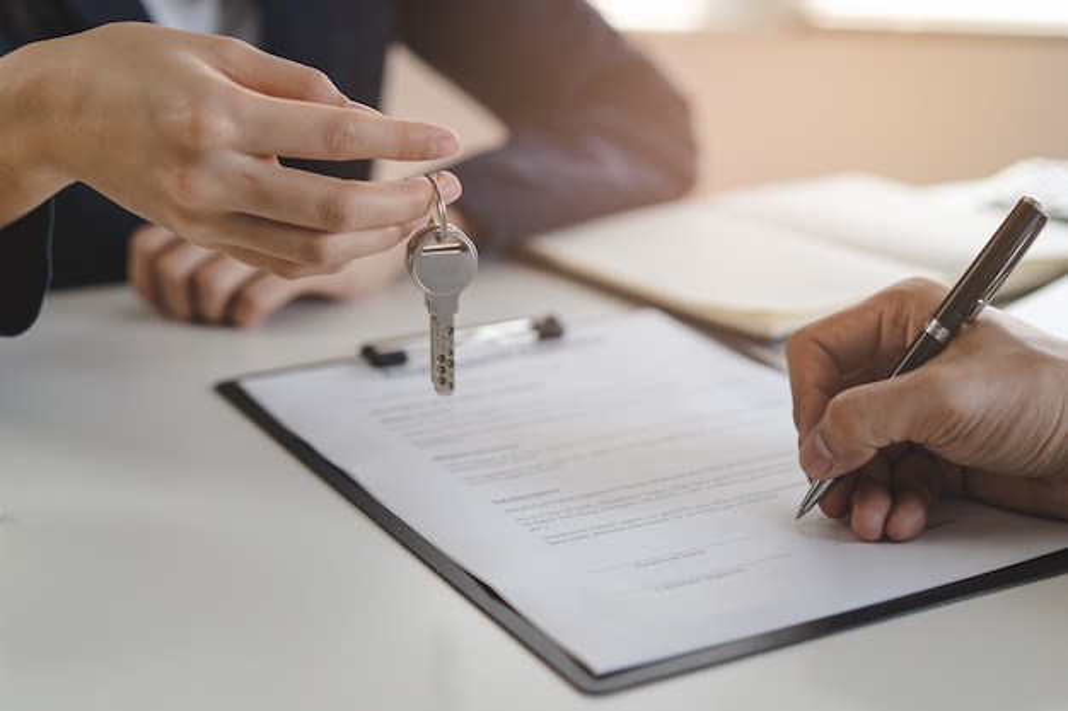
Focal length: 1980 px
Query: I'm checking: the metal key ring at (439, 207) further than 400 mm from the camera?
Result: yes
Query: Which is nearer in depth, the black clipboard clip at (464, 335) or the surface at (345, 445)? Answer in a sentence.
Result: The surface at (345, 445) is the nearer one.
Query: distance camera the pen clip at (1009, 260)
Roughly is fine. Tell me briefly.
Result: 669 mm.
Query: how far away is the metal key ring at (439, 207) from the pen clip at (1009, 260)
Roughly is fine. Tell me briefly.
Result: ~194 mm
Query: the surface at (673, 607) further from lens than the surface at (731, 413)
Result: no
